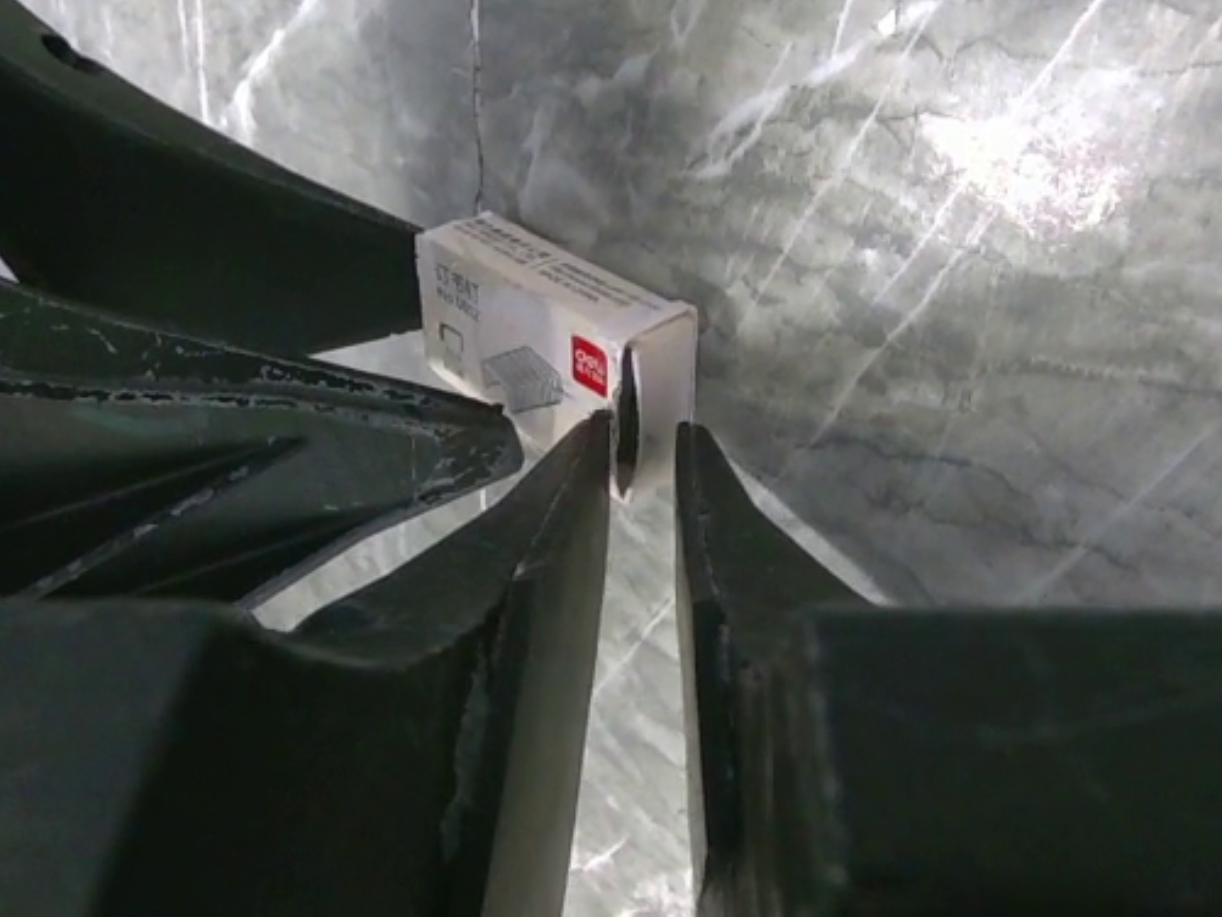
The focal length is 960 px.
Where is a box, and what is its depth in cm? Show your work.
Location: (540, 332)
Opposite edges: (514, 423), (587, 263)
Apparent size = √((587 - 514)² + (423 - 263)²) = 176 px
Physical size ≈ 3.1 cm
Depth = focal length × physical size / apparent size = 960 × 3.1 / 176 = 16.9 cm
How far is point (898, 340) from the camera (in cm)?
12.4
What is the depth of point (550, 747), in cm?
8.6
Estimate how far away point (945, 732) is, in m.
0.031
